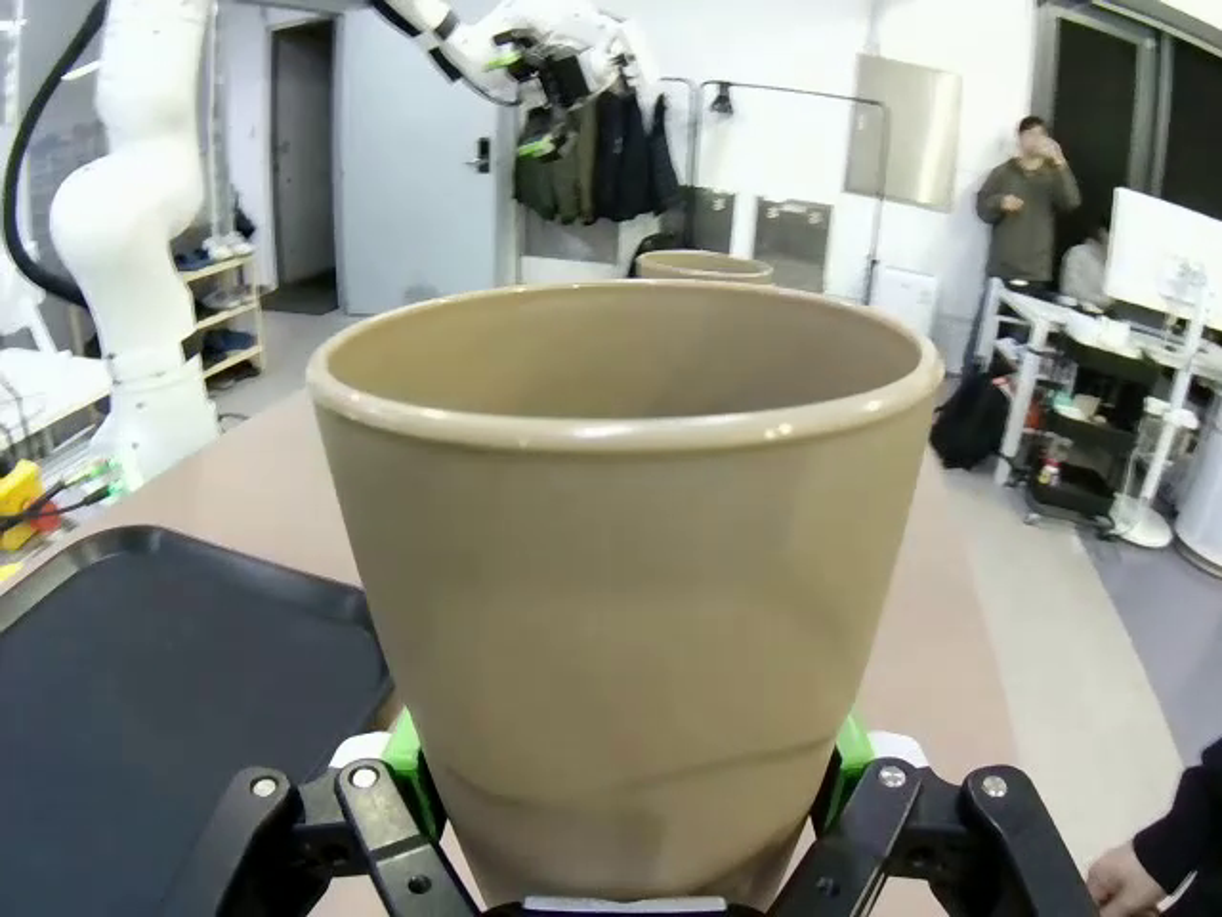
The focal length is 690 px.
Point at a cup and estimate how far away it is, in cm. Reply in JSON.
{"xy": [625, 495], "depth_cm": 5.6}
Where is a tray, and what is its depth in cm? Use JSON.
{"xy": [172, 660], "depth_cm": 29.2}
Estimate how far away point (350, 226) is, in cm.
395.8
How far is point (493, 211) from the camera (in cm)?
372.2
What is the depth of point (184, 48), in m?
0.48
